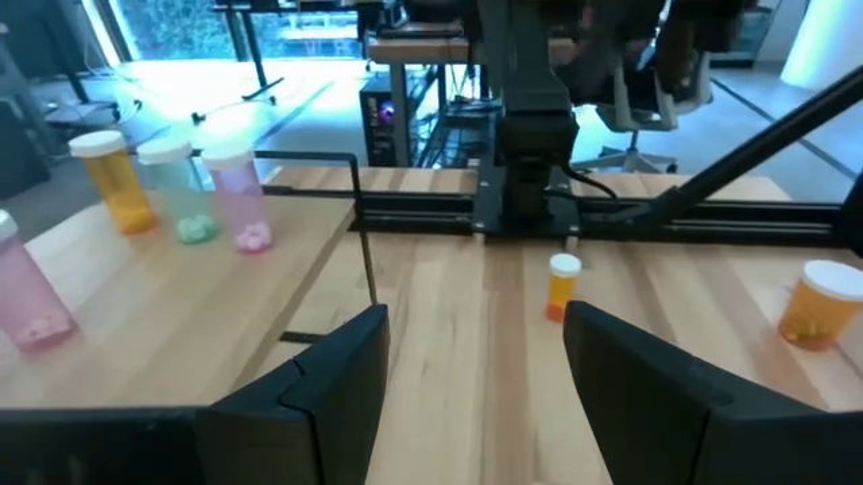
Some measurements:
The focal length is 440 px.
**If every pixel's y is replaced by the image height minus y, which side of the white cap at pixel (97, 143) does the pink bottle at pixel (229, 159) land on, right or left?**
right

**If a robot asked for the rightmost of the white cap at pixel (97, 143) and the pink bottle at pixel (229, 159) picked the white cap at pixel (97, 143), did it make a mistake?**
yes

